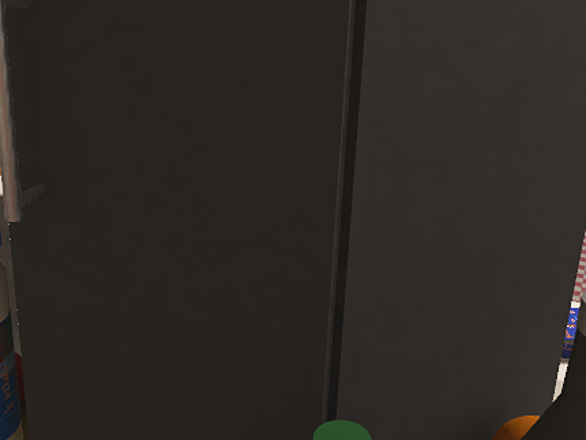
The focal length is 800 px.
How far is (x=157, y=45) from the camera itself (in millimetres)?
488

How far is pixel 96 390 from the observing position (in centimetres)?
61.2

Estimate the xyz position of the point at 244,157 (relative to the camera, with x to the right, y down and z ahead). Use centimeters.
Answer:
(-3.0, -3.9, 49.8)

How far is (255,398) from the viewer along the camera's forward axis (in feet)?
1.86

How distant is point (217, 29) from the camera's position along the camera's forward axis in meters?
0.47

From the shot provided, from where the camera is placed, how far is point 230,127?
493 millimetres

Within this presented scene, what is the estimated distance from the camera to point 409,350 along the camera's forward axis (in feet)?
1.96

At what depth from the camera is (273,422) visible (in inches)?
22.41

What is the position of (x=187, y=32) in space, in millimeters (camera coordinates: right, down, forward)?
(-63, -113, 478)

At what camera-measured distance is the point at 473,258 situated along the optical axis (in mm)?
612

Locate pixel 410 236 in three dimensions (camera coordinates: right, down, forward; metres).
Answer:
(0.082, 0.011, 0.549)

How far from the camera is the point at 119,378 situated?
60.0 centimetres
